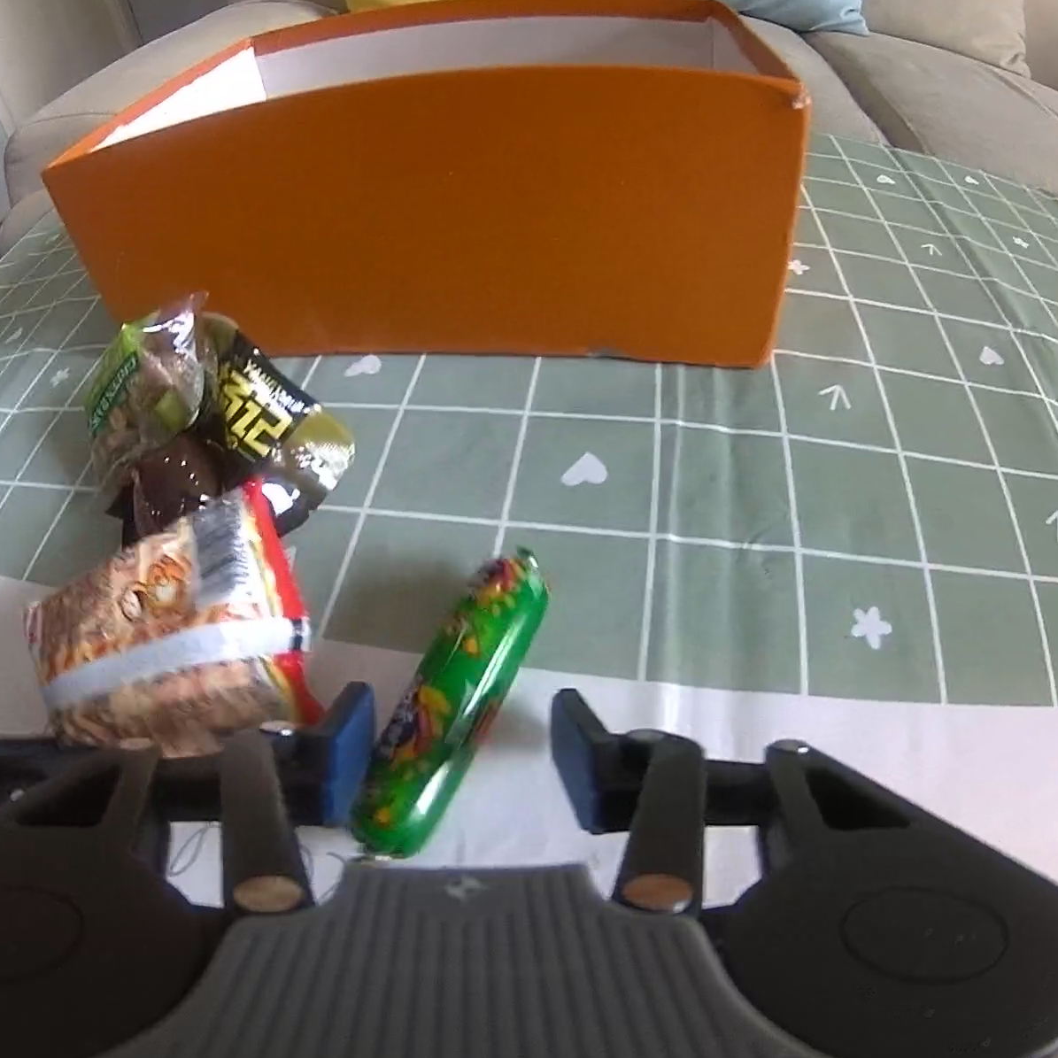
Q: need width of the green sausage-shaped snack seen at x=458, y=703
[mm] A rough figure will do. Format: JSON
A: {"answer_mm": 19}
Q: Depth comparison between the green checked cloth seen at x=830, y=482 and the green sausage-shaped snack seen at x=458, y=703: which is farther? Format: JSON
A: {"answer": "green checked cloth"}
Q: camera to the open orange box seen at x=458, y=216 distance pls
[mm] A rough figure will do. Format: JSON
A: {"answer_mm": 206}
Q: So how far is the green checked cloth seen at x=830, y=482 from the green sausage-shaped snack seen at x=458, y=703 in mm? A rough figure will do. Format: JSON
A: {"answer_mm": 151}
